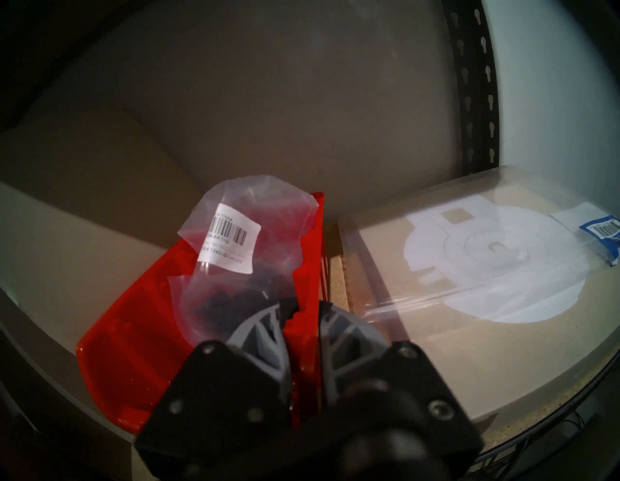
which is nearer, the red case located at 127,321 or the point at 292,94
The red case located at 127,321 is nearer.

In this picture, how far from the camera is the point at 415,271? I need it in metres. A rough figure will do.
0.17 m, roughly.

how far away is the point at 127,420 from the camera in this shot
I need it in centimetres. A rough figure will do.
Roughly 8 cm from the viewpoint.

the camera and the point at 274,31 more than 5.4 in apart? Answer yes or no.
yes

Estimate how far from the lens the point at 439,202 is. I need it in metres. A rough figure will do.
The depth is 0.23 m.

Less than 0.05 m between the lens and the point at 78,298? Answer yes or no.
no

